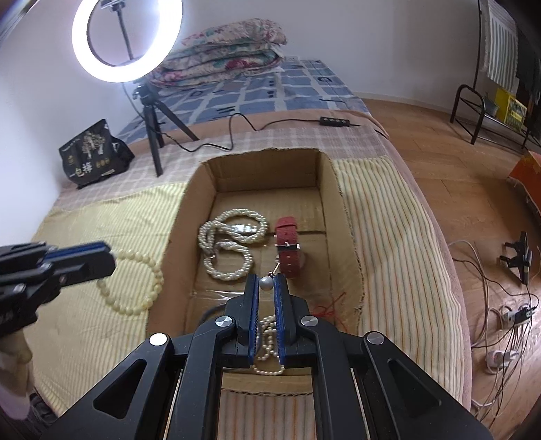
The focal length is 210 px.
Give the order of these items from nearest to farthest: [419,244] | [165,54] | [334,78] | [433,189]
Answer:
[419,244]
[165,54]
[433,189]
[334,78]

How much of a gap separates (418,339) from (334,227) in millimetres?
158

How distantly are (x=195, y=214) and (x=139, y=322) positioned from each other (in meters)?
0.157

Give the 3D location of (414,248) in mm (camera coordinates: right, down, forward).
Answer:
(179, 34, 220)

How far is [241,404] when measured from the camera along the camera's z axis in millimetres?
144

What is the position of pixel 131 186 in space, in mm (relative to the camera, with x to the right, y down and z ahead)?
(-300, -75, 388)

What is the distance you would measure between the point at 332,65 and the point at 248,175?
1466mm

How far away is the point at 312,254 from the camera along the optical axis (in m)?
0.236

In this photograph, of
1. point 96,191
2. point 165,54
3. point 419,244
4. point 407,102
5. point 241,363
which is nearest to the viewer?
point 241,363

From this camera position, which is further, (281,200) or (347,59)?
(347,59)

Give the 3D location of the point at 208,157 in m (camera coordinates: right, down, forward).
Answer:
(-0.123, -0.124, 0.401)

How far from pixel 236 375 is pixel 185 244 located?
15.0cm

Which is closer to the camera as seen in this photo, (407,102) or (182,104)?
(182,104)

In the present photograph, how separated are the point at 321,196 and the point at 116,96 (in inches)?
41.61

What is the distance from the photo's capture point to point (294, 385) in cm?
12.6

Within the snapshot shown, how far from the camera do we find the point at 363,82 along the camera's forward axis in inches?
49.53

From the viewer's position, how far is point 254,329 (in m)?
0.077

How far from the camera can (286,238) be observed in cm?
18.8

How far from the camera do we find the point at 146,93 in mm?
328

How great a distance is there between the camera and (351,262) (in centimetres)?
17.0

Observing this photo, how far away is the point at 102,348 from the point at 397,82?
6.618ft

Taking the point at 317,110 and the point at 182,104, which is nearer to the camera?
the point at 317,110

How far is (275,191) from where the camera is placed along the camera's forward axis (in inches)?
11.93
